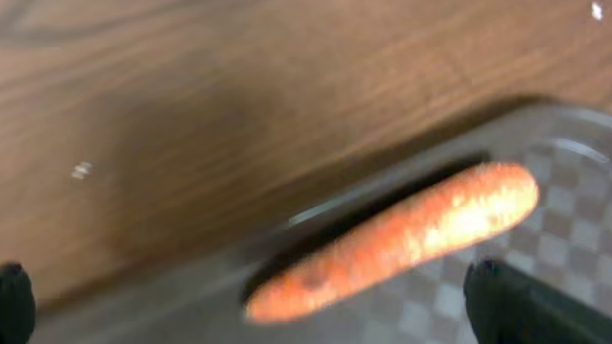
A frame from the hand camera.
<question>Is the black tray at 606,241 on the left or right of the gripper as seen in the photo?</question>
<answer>right</answer>
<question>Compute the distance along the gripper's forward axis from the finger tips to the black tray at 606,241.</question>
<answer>9.3 cm</answer>
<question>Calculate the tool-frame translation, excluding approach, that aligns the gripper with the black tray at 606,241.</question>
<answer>right: 16.4 cm, down: 6.8 cm</answer>
